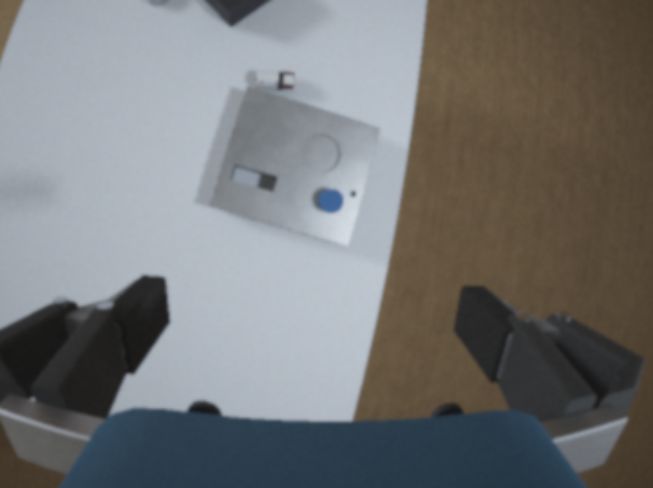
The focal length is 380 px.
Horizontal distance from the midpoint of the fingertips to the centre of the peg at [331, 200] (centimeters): 8 cm
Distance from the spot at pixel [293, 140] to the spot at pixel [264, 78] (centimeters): 9 cm
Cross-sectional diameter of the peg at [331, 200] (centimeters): 3 cm
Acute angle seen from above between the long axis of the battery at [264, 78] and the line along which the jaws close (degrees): 1°
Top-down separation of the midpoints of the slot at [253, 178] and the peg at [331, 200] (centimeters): 10 cm
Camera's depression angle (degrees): 79°
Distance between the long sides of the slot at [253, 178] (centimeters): 2 cm
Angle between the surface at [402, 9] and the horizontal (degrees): 0°
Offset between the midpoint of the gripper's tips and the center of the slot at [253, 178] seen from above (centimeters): 8 cm
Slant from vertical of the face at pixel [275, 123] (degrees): 90°
